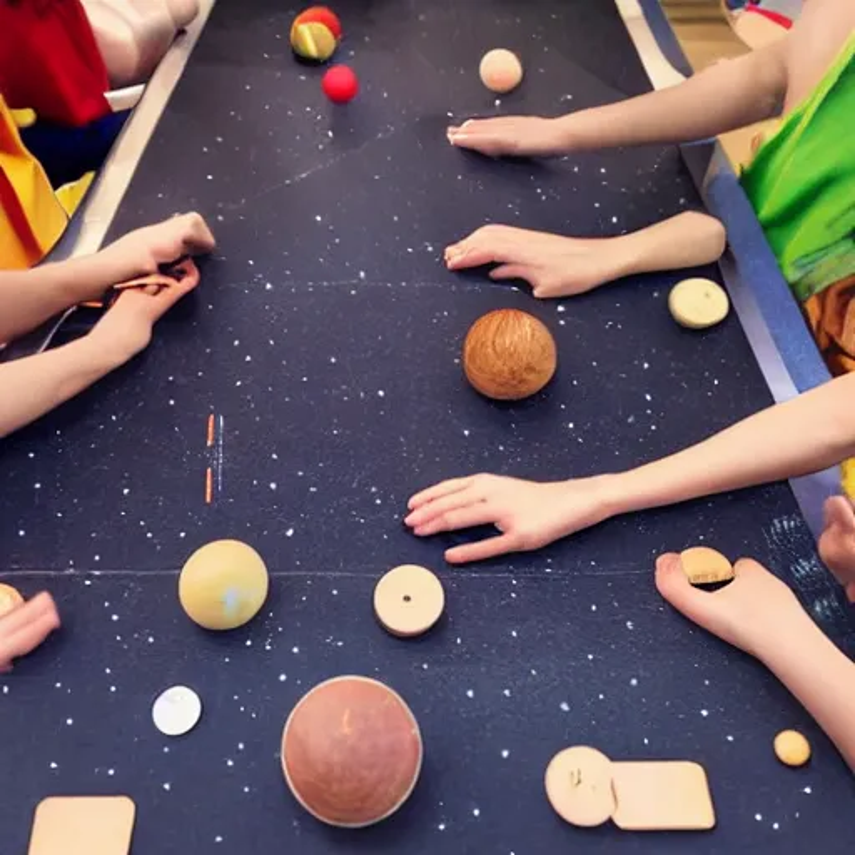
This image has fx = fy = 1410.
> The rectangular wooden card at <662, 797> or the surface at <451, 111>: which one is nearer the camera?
the rectangular wooden card at <662, 797>
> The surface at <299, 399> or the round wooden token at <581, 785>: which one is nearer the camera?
the round wooden token at <581, 785>
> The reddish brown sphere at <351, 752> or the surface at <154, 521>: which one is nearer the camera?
the reddish brown sphere at <351, 752>
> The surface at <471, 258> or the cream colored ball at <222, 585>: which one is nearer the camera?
the cream colored ball at <222, 585>
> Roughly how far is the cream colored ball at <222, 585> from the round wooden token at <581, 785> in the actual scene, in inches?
11 in
